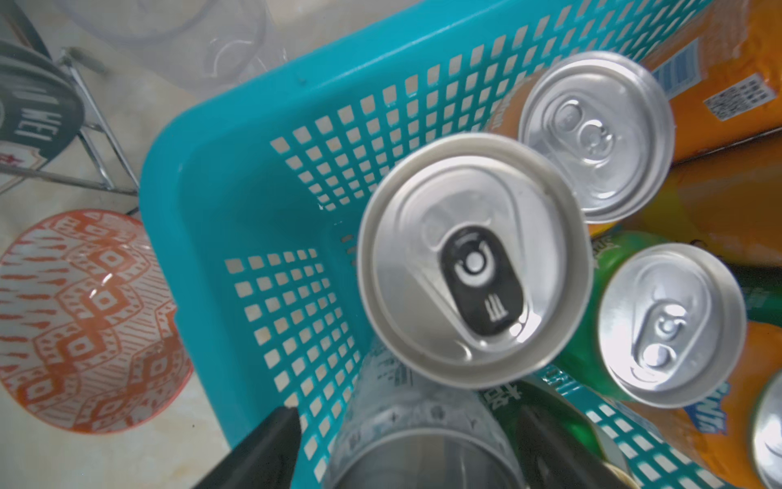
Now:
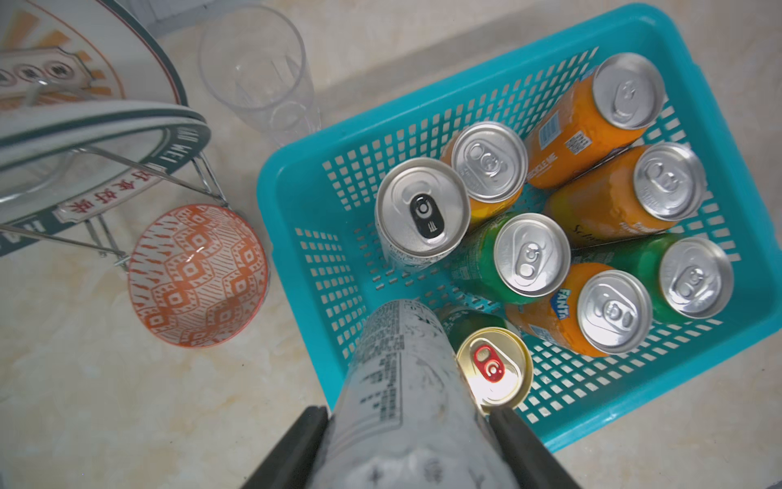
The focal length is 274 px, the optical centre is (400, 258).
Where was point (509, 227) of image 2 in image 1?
[625, 271]
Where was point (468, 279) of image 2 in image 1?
hidden
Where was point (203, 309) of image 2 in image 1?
[126, 357]
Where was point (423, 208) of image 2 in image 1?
[474, 262]
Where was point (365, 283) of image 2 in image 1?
[359, 313]
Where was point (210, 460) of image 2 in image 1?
out of view
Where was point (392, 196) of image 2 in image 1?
[396, 230]
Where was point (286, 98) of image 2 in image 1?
[203, 18]
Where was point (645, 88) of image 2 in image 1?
out of view
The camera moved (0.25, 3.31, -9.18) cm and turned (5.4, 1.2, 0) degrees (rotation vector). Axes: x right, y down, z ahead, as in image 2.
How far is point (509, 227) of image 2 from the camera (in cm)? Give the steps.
In image 1: (625, 271)
Lens distortion: small
Without the rotation = (625, 271) rotated by (-5.4, -1.2, 0) degrees = (617, 297)
Shift in x = 617 - 509 = 108 px
Pixels from centre = 617 - 400 = 217 px
Depth = (focal length * move right - pixels from centre * move ahead) / shift = (274 * 0.25 - 217 * (-9.18)) / 108 = (68.5 - (-1992.06)) / 108 = 2060.56 / 108 = 19.1 cm
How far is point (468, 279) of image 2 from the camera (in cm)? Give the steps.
In image 1: hidden, so can't triangulate
Depth by eye ~ 23.2 cm
